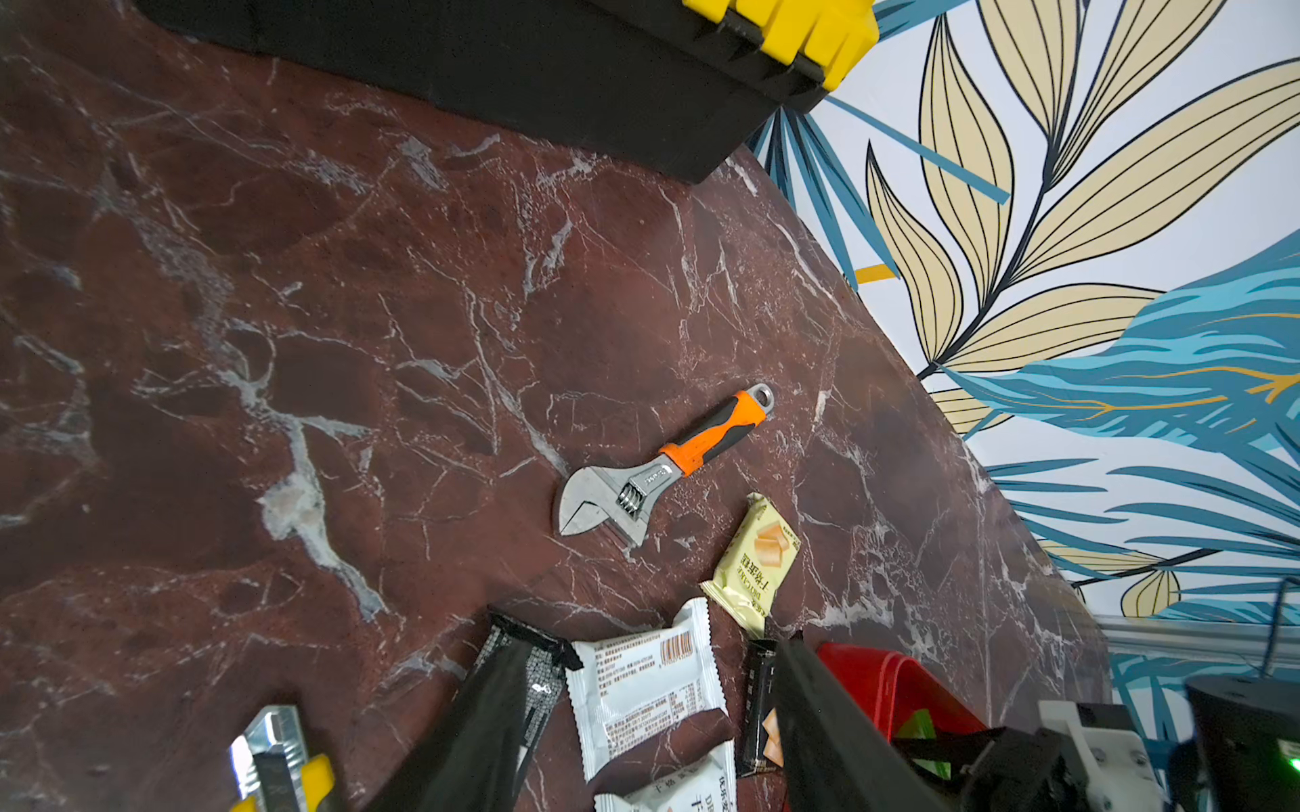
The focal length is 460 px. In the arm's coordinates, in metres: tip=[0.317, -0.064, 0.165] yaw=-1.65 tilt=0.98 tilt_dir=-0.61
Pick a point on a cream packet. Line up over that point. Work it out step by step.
Cream packet: at (755, 562)
Where the gripper would land: (450, 612)
Gap right in the image ≈ 0.184 m
Gap up in the image ≈ 0.023 m
Image right, in the arm's axes = (cos(yaw), sin(yaw)) = (cos(-1.65), sin(-1.65)) = (-0.079, -0.997)
Image up, in the arm's axes = (-sin(yaw), cos(yaw)) = (0.997, -0.079)
Move = gap right * image right + gap up * image up = 0.184 * (-0.079, -0.997) + 0.023 * (0.997, -0.079) = (0.008, -0.185) m
New position = tip + move = (0.317, -0.064) + (0.008, -0.185) = (0.325, -0.249) m
Distance to move = sqrt(0.008^2 + (-0.185)^2) = 0.185 m
Lined up already (within 0.02 m)? 0.185 >= 0.02, so no
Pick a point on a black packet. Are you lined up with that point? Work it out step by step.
Black packet: at (760, 652)
Where the gripper would land: (450, 612)
Gap right in the image ≈ 0.184 m
Gap up in the image ≈ -0.029 m
Image right, in the arm's axes = (cos(yaw), sin(yaw)) = (cos(-1.65), sin(-1.65)) = (-0.079, -0.997)
Image up, in the arm's axes = (-sin(yaw), cos(yaw)) = (0.997, -0.079)
Move = gap right * image right + gap up * image up = 0.184 * (-0.079, -0.997) + (-0.029) * (0.997, -0.079) = (-0.043, -0.181) m
New position = tip + move = (0.317, -0.064) + (-0.043, -0.181) = (0.274, -0.245) m
Distance to move = sqrt((-0.043)^2 + (-0.181)^2) = 0.186 m
Lined up (within 0.02 m)? 0.186 >= 0.02, so no
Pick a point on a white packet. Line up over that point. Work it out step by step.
White packet: at (647, 681)
Where the gripper would land: (450, 612)
Gap right in the image ≈ 0.098 m
Gap up in the image ≈ -0.033 m
Image right, in the arm's axes = (cos(yaw), sin(yaw)) = (cos(-1.65), sin(-1.65)) = (-0.079, -0.997)
Image up, in the arm's axes = (-sin(yaw), cos(yaw)) = (0.997, -0.079)
Move = gap right * image right + gap up * image up = 0.098 * (-0.079, -0.997) + (-0.033) * (0.997, -0.079) = (-0.041, -0.095) m
New position = tip + move = (0.317, -0.064) + (-0.041, -0.095) = (0.276, -0.159) m
Distance to move = sqrt((-0.041)^2 + (-0.095)^2) = 0.103 m
Lined up already (within 0.02 m)? 0.103 >= 0.02, so no
